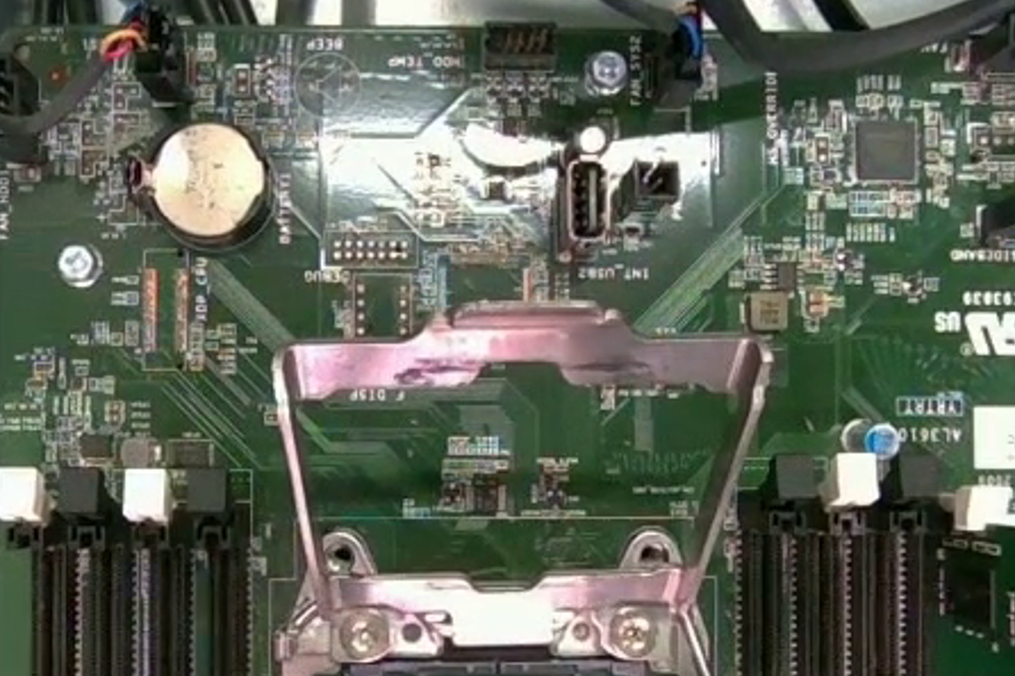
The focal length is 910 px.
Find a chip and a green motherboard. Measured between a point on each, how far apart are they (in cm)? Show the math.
Chip: at (888, 153), depth ~ 16.5 cm
Green motherboard: at (938, 233), depth ~ 16.6 cm
Offset across the image ~ 1.8 cm
Depth offset = 16.6 - 16.5 = 0.1 cm
Distance = sqrt(offset across the image**2 + depth offset**2) = sqrt(1.8**2 + 0.1**2) = 1.8 cm
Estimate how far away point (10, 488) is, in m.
0.143
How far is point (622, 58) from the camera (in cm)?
16.5
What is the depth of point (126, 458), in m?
0.162
